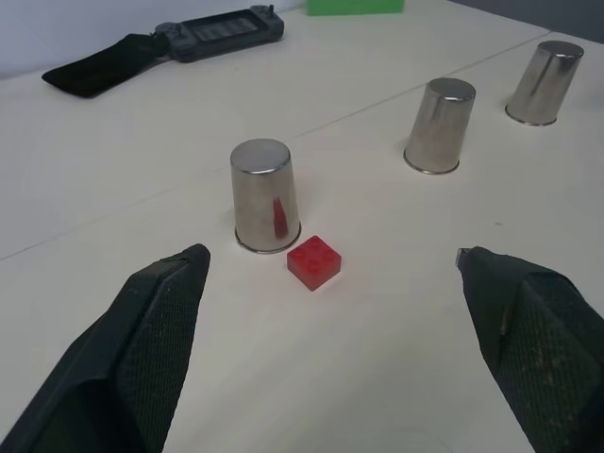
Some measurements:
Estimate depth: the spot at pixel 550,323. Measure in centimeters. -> 6.5 cm
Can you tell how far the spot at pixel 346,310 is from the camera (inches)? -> 10.5 in
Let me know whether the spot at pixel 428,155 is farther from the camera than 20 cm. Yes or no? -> yes
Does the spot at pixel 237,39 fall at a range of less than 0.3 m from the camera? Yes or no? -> no
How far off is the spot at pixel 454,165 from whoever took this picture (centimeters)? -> 37.8 cm
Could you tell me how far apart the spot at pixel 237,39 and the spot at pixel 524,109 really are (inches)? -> 16.8 in
